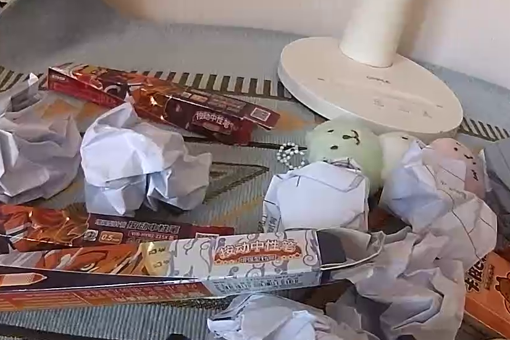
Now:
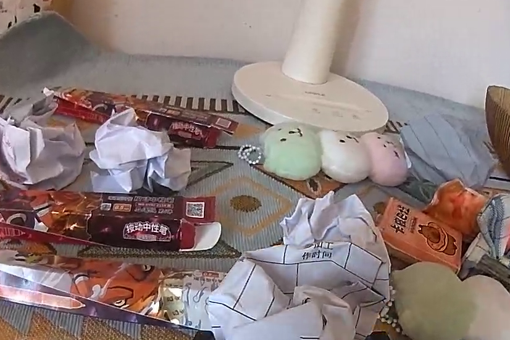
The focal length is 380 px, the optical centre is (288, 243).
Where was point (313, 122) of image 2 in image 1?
[374, 118]
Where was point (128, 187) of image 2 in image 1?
[121, 208]
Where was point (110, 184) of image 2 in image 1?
[101, 202]
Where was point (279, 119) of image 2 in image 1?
[332, 112]
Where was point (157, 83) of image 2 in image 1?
[188, 59]
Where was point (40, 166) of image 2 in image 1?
[19, 174]
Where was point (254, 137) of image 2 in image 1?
[298, 134]
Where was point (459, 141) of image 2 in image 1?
out of view
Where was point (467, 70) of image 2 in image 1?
out of view
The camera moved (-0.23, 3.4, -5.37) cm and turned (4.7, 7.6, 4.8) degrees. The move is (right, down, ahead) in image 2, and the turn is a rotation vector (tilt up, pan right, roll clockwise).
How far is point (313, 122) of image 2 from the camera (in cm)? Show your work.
Match in image 1: (374, 118)
Lens distortion: too large to triangulate
Estimated depth ≈ 30.1 cm
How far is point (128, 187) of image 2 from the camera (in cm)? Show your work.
Match in image 1: (121, 208)
Lens distortion: too large to triangulate
Estimated depth ≈ 18.8 cm
